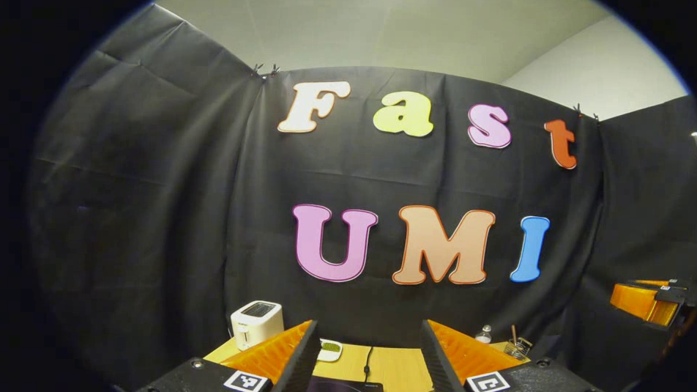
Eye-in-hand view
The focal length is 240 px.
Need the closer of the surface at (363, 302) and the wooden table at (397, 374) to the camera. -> The wooden table at (397, 374).
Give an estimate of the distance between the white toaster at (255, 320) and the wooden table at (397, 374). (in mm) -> 494 mm.
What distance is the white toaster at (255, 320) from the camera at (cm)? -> 58.4 cm.
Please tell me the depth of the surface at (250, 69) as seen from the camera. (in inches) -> 41.7 in.
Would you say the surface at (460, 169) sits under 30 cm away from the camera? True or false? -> False.
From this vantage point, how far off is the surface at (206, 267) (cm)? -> 74.8 cm.
